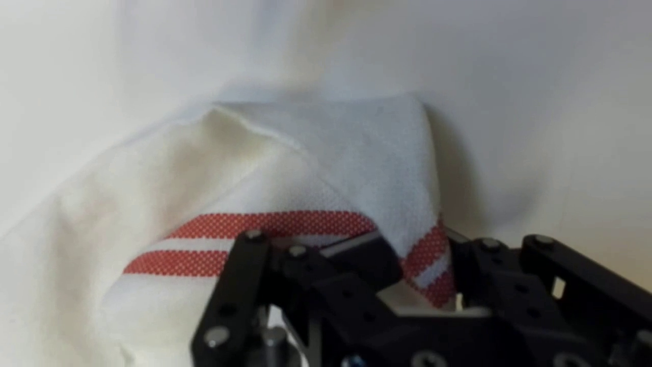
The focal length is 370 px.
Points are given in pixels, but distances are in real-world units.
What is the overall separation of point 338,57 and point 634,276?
0.597 feet

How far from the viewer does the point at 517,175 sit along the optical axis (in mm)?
165

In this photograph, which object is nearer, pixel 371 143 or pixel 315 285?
pixel 315 285

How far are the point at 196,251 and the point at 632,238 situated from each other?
0.20 metres

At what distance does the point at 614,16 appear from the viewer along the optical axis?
14.6cm

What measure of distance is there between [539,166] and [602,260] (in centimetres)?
6.4

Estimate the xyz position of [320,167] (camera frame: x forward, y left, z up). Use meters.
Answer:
(0.141, 0.002, 0.006)

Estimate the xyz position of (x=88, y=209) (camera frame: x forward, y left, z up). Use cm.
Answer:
(15.8, 10.0, -1.1)

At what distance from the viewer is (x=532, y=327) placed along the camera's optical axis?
0.278 ft

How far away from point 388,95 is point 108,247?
0.14m

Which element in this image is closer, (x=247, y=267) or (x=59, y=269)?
(x=247, y=267)

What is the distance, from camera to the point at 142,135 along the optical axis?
0.513ft

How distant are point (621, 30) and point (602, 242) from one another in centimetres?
9.5

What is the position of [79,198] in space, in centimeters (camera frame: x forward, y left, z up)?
(15.7, 10.4, -0.6)

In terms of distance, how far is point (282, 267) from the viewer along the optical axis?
0.395 feet

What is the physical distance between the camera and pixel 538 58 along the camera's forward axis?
0.15 m

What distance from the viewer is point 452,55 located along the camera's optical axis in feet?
0.48

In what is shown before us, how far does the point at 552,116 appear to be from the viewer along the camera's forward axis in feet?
0.52

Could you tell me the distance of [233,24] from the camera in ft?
0.47

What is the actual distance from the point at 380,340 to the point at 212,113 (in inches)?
4.26

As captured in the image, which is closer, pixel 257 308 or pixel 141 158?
pixel 257 308
